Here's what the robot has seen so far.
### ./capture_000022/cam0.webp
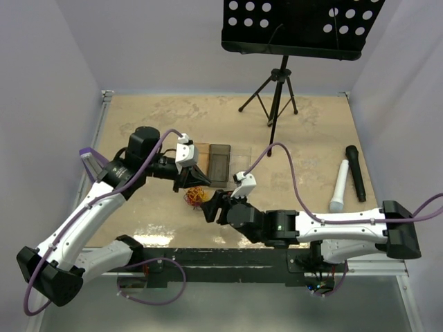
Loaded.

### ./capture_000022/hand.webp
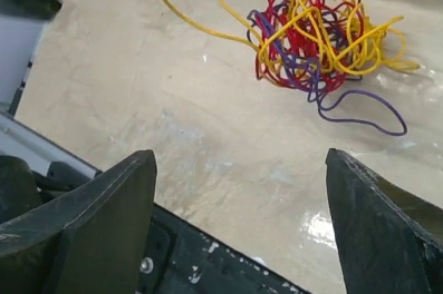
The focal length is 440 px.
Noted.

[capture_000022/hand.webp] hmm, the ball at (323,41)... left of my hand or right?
right

